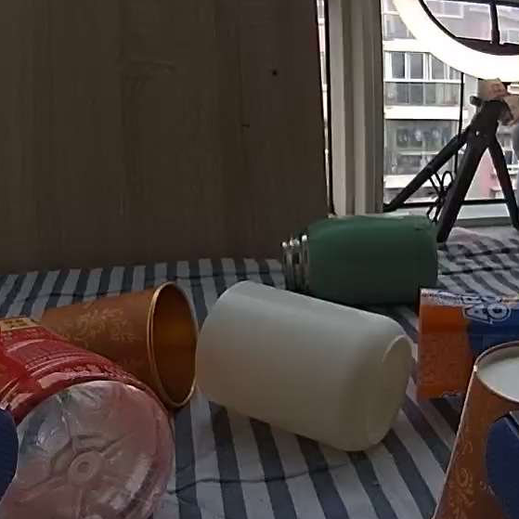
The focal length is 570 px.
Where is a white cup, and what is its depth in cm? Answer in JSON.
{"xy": [324, 370], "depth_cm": 26.0}
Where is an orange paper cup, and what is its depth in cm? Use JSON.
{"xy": [149, 329], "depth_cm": 29.7}
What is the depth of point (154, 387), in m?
0.300
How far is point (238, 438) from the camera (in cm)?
29.5
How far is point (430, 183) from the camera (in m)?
0.675
